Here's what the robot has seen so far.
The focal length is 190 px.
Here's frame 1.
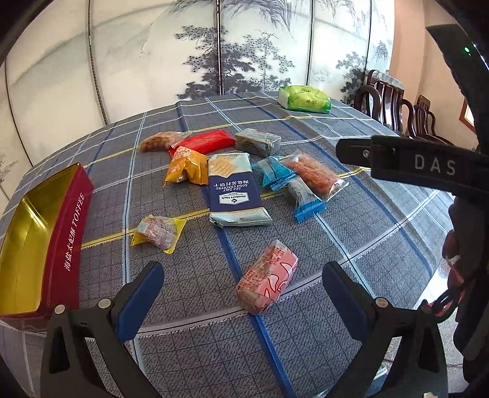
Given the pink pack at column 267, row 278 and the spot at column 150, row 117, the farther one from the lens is the spot at column 150, row 117.
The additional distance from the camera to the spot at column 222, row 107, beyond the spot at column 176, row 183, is 22.3 centimetres.
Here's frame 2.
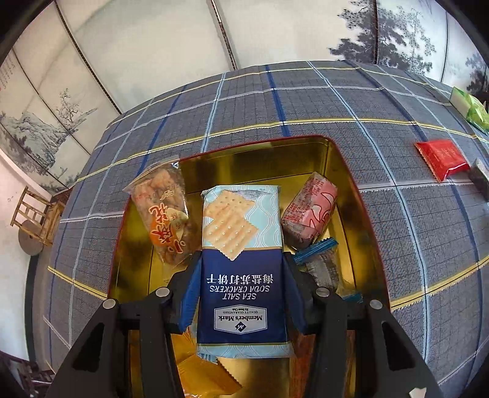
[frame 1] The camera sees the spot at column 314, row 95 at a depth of 43.4 centimetres.
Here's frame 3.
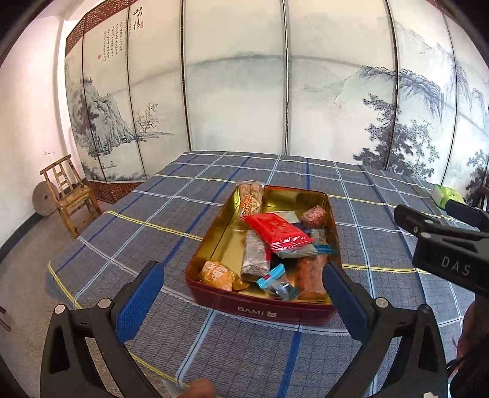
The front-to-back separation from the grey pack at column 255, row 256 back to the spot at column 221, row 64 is 43.3 centimetres.
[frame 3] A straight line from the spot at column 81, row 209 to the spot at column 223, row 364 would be 220.5 centimetres long.
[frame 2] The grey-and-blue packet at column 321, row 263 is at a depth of 10.8 centimetres.
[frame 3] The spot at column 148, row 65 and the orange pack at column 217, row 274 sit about 117.6 centimetres from each other.
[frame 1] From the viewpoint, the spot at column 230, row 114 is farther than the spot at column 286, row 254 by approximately 28.6 centimetres.
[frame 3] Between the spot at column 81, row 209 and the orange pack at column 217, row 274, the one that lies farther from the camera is the spot at column 81, row 209.
